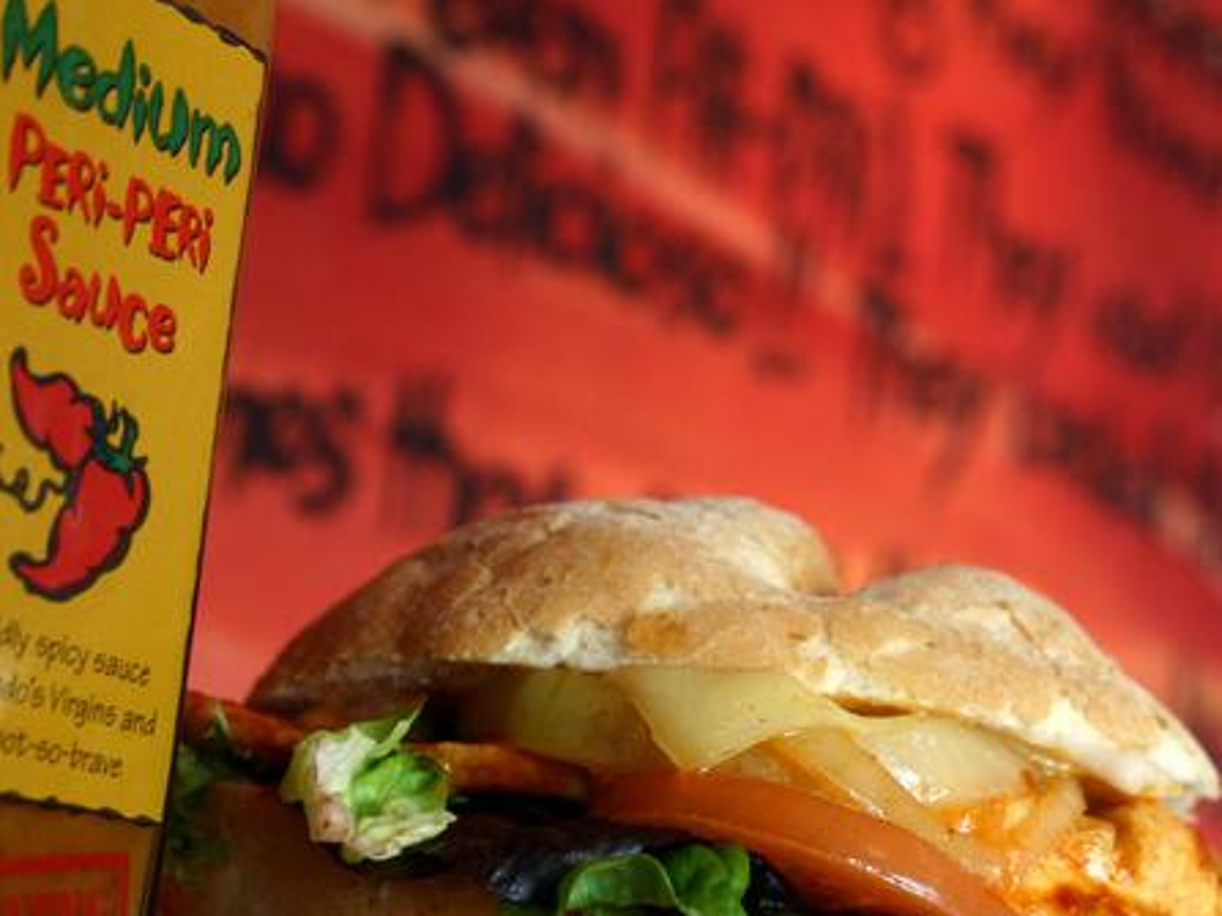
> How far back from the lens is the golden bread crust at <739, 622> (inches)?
14.9 in.
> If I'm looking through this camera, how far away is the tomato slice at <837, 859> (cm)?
36.4 cm.
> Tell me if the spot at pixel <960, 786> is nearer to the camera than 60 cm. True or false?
True.
